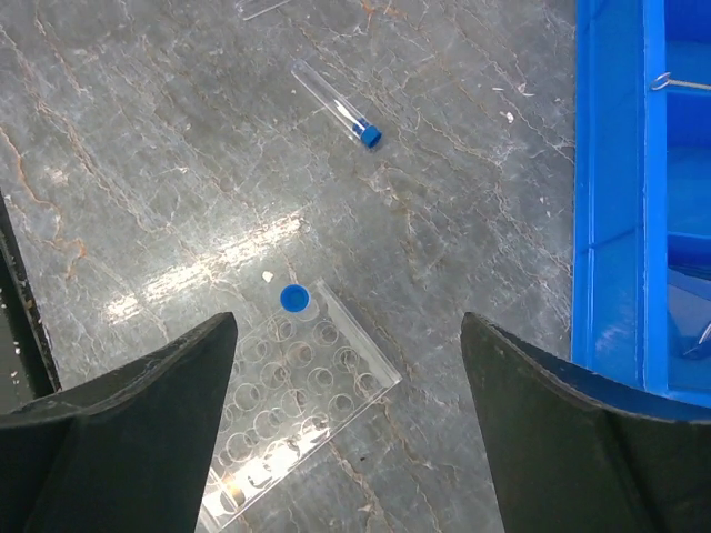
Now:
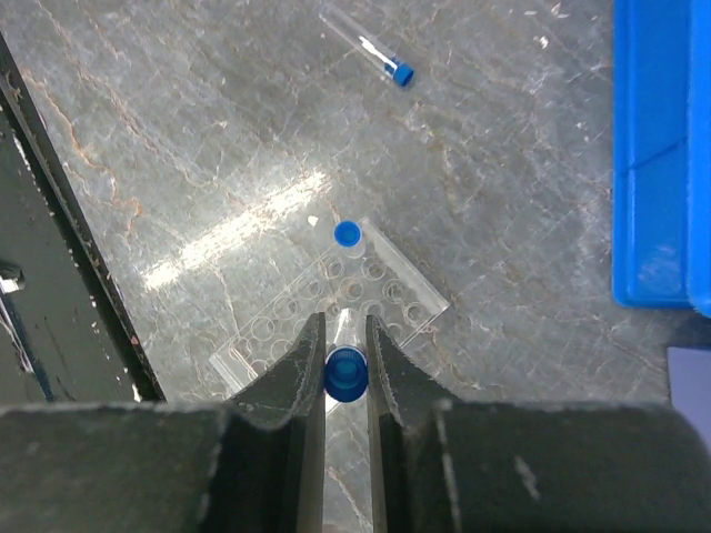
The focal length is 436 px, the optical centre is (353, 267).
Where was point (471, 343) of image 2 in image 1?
[425, 418]
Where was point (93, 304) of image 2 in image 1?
[17, 351]
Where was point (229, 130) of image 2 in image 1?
[188, 176]
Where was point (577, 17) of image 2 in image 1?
[541, 97]
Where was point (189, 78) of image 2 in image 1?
[152, 120]
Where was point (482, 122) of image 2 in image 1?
[447, 189]
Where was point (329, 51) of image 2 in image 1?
[298, 107]
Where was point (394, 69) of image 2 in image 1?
[362, 130]
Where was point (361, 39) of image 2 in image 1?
[332, 98]
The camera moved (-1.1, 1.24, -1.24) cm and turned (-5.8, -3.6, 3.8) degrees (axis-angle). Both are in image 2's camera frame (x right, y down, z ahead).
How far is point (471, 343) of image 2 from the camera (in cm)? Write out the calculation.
Same point in image 1: (425, 418)
Lens distortion: small
Corrected for the turn = (425, 418) rotated by (5.8, 3.6, -3.8) degrees = (459, 366)
Disparity in y = 366 - 343 = 23 px
Pixels from centre = 366 - 267 = 99 px
Depth = (focal length * move down - pixels from centre * move ahead) / disparity = (436 * 1.24 - 99 * (-1.24)) / 23 = (540.64 - (-122.76)) / 23 = 663.4 / 23 = 28.8 cm
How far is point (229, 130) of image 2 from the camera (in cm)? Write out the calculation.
Same point in image 1: (188, 176)
Lens distortion: small
Corrected for the turn = (188, 176) rotated by (5.8, 3.6, -3.8) degrees = (208, 142)
Disparity in x = 208 - 229 = -21 px
Pixels from centre = 208 - 353 = -145 px
Depth = (focal length * move right - pixels from centre * move ahead) / disparity = (436 * (-1.1) - (-145) * (-1.24)) / (-21) = (-479.6 - 179.8) / (-21) = -659.4 / (-21) = 31.4 cm
